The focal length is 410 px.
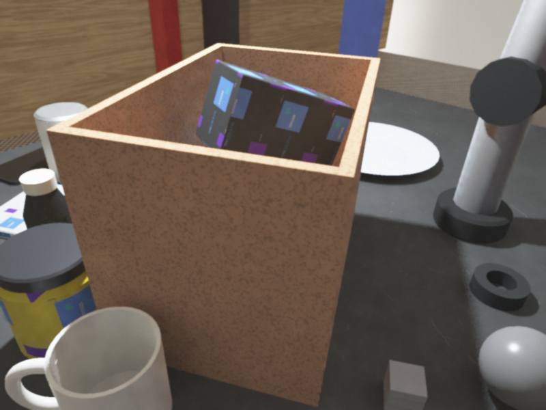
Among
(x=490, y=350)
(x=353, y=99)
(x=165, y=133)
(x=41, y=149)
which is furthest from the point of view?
(x=41, y=149)

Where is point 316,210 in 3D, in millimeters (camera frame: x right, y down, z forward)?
(26, 3, 244)

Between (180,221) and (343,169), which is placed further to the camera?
(180,221)

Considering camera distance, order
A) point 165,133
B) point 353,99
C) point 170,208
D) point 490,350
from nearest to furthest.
point 170,208 < point 490,350 < point 165,133 < point 353,99

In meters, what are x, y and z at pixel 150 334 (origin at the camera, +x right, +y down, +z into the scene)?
(-0.097, 0.103, 0.325)

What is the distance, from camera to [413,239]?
548mm

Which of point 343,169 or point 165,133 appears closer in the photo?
point 343,169

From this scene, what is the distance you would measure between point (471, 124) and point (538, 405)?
28.74 inches

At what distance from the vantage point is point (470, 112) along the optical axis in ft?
3.25

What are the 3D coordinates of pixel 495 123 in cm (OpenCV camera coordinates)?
(25.6, -9.4, 47.1)

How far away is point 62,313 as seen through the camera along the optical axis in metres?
0.34

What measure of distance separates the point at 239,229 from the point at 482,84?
0.36 meters

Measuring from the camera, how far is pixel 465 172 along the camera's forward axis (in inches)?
21.06

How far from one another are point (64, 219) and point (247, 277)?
0.23 metres

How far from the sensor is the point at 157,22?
2.00 m

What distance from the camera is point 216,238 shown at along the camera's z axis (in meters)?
0.28

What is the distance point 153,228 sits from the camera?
0.29 metres

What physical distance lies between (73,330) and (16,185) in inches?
16.76

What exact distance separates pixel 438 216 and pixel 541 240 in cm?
13.9

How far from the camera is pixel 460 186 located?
550 millimetres

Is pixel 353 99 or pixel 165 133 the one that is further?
pixel 353 99

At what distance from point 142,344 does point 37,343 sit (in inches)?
3.70

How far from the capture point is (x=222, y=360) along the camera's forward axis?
0.35m
